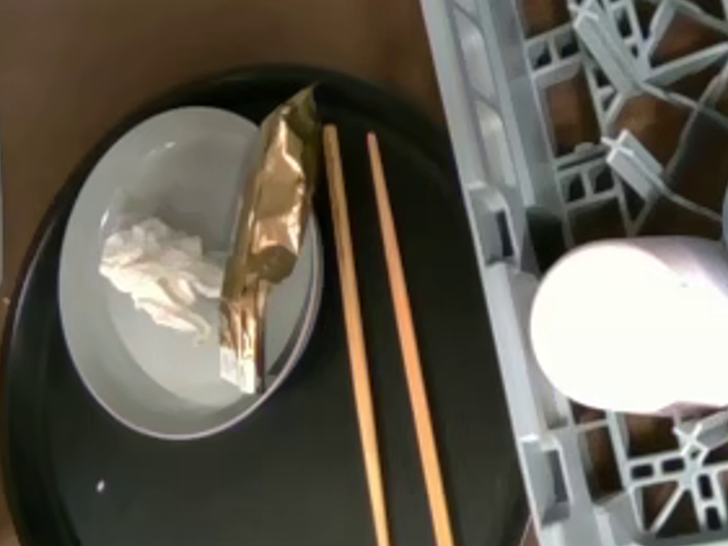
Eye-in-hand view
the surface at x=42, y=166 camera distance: 0.590 m
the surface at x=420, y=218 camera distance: 0.436 m
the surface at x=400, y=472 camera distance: 0.427 m
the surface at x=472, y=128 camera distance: 0.317 m
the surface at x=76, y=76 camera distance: 0.583 m
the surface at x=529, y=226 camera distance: 0.342 m
